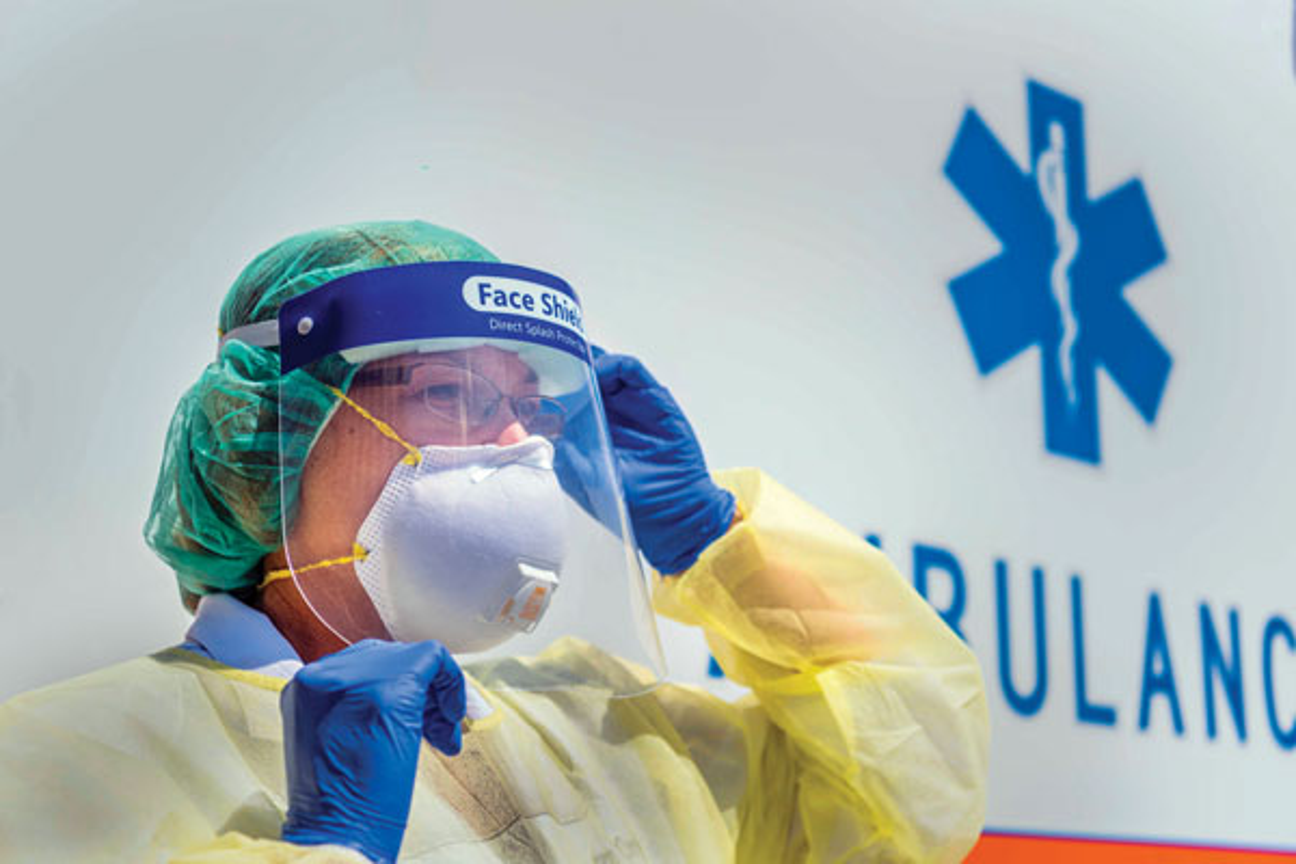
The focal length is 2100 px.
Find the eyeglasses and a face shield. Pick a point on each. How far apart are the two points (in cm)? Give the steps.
Eyeglasses: at (467, 396), depth ≈ 115.4 cm
Face shield: at (463, 474), depth ≈ 114.0 cm
Difference in the image plane ≈ 4.2 cm
Depth difference = 115.4 − 114.0 = 1.4 cm
Total distance = √(difference in the image plane² + depth difference²) = √(4.2² + 1.4²) = 4.4 cm
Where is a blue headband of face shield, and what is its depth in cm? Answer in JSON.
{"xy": [426, 314], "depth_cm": 114.6}
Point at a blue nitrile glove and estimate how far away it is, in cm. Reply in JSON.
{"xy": [659, 467], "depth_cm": 134.1}
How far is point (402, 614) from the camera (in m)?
1.13
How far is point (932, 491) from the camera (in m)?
1.66
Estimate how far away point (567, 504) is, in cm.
117.7
